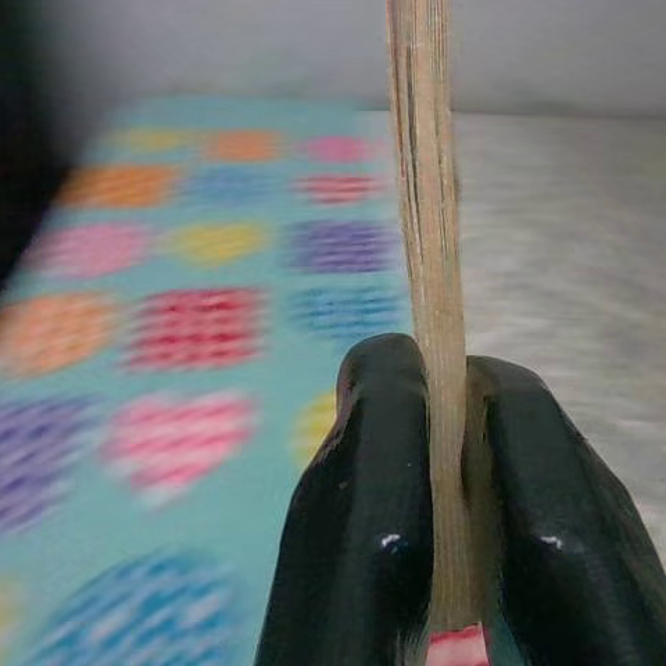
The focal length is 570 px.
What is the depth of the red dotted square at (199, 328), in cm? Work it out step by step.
Actual span: about 13.1 cm
Edge pixels: (138, 330), (259, 327)
Span in the image = sqrt((259 - 138)^2 + (330 - 327)^2) = 121 px
Depth = focal length * actual span / span in the image = 570 * 13.1 / 121 = 61.7 cm
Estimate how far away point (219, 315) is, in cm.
65.5
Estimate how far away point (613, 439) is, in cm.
56.1
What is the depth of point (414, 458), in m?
0.07
